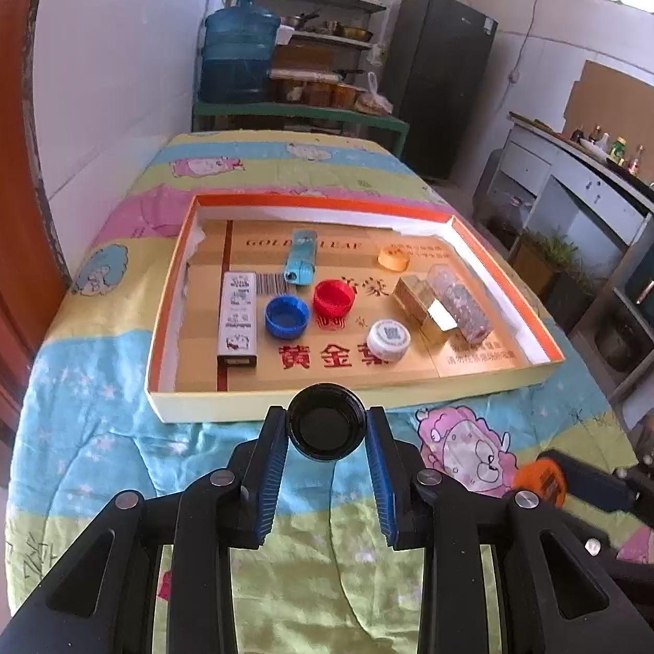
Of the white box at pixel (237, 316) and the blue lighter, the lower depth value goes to the white box.
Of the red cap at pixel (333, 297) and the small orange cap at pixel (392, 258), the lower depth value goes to the red cap.
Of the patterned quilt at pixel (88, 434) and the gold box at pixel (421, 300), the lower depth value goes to the patterned quilt.
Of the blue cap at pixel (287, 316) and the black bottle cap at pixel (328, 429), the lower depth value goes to the black bottle cap.
